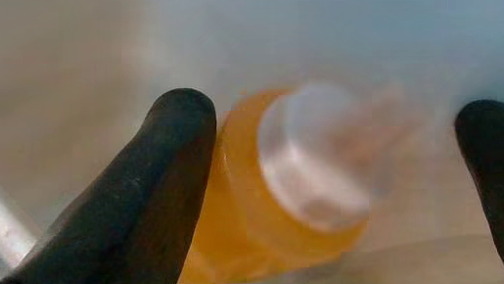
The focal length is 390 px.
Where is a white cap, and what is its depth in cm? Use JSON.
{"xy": [327, 183], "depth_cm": 9.5}
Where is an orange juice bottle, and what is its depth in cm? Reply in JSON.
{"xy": [295, 184], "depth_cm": 9.4}
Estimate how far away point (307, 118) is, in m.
0.095
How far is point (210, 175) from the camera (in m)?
0.097
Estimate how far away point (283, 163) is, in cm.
9.4
